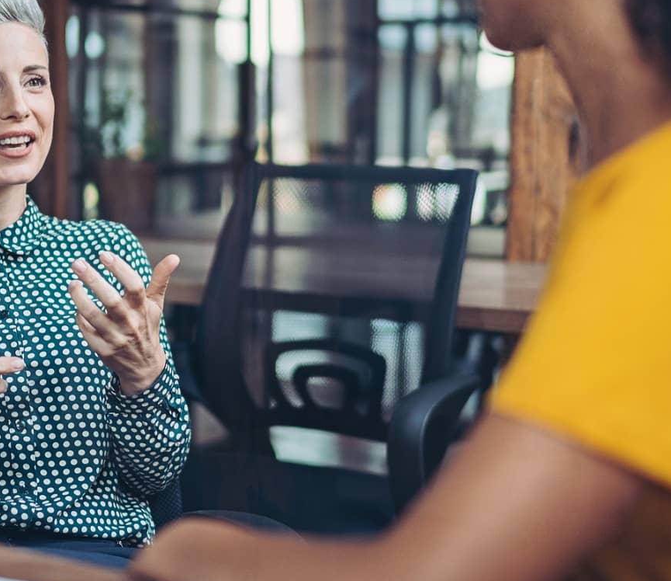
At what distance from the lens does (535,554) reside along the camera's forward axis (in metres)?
0.55

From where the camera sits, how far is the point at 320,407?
210 centimetres

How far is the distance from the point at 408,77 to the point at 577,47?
23.2 feet

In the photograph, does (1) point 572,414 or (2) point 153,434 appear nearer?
(1) point 572,414

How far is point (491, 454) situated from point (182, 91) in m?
8.11

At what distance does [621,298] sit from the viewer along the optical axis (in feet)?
1.81

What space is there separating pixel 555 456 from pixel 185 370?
159 centimetres

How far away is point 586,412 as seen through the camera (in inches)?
21.6

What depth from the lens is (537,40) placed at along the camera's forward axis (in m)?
0.76

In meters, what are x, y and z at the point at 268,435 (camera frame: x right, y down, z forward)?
(-0.12, 0.25, 2.06)

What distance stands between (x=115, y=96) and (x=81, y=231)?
4353mm

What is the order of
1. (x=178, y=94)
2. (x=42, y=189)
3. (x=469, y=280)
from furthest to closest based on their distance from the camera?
(x=178, y=94)
(x=42, y=189)
(x=469, y=280)

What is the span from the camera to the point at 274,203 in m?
2.20

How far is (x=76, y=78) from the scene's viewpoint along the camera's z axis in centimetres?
582

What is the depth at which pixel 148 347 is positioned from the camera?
1.28 meters

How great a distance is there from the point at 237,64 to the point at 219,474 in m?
4.14

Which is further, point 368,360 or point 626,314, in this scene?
point 368,360

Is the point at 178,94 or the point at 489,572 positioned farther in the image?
the point at 178,94

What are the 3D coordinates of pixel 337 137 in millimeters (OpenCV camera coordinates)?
(10, -943, 7075)

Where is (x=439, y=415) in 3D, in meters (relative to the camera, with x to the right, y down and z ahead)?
(0.15, 0.18, 1.72)

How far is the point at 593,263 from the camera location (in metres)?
0.57

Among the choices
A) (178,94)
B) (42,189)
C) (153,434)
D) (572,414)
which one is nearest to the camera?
(572,414)

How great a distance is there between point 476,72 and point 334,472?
6.42 meters
